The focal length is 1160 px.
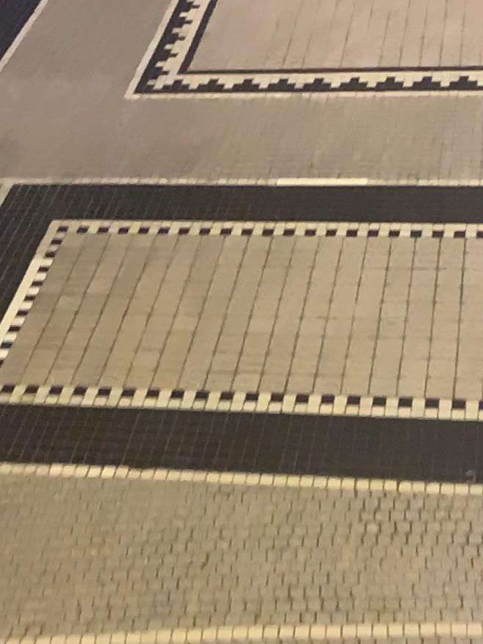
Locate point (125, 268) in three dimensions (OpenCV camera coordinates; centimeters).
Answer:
(-21, -10, 210)

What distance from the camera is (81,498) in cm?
170

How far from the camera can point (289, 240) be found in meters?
2.10

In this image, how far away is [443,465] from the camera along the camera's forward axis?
1.67 meters

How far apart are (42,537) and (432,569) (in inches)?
21.5

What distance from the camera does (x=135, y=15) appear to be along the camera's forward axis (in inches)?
112

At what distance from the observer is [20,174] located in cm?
239

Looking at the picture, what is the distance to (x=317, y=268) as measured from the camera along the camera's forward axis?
2.03 meters

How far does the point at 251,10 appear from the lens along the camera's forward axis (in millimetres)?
2794

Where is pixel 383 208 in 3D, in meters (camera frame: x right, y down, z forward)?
(0.26, -0.21, 2.13)

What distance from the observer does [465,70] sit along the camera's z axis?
2463 mm

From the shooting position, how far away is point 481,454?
1.66 m

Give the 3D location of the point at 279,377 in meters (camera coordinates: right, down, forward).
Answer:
(0.06, 0.09, 1.83)
